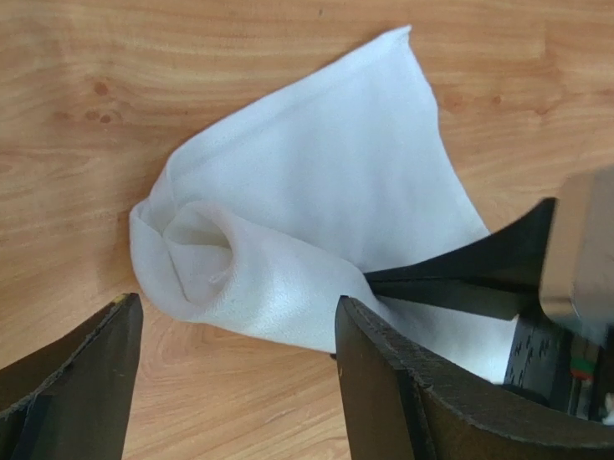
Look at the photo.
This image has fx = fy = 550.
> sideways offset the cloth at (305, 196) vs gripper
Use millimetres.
32 millimetres right
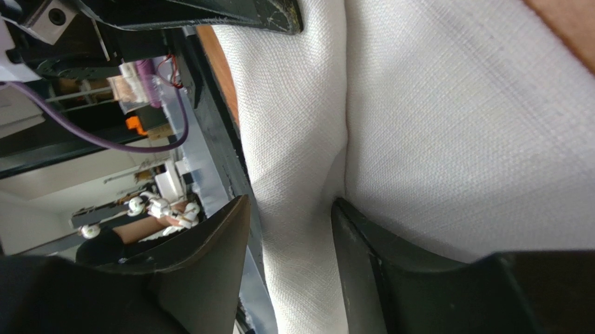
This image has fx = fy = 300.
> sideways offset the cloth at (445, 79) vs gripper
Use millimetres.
41 millimetres right
